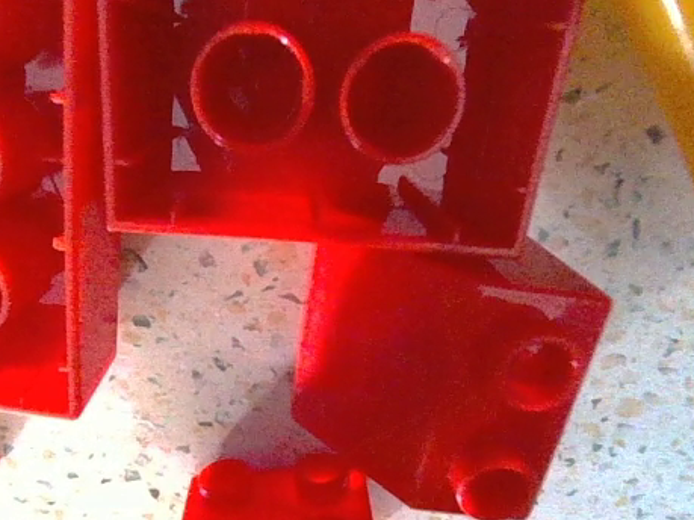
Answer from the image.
Seen from the camera, the small red lego at x=442, y=369 lies at a depth of 3 in.
